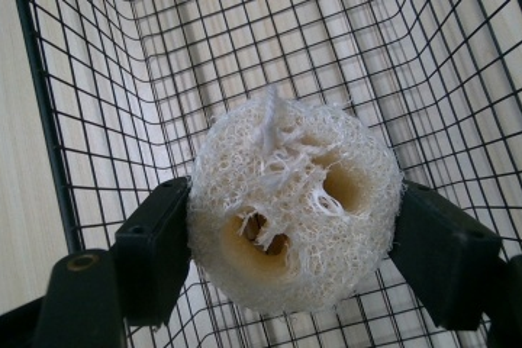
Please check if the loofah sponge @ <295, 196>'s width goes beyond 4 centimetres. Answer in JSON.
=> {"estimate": true}
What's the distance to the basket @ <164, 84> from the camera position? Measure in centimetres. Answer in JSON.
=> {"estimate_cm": 18.3}
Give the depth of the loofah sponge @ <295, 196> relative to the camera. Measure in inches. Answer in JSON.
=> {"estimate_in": 2.9}
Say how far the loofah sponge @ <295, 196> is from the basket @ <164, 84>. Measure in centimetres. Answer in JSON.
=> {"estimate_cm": 13.9}
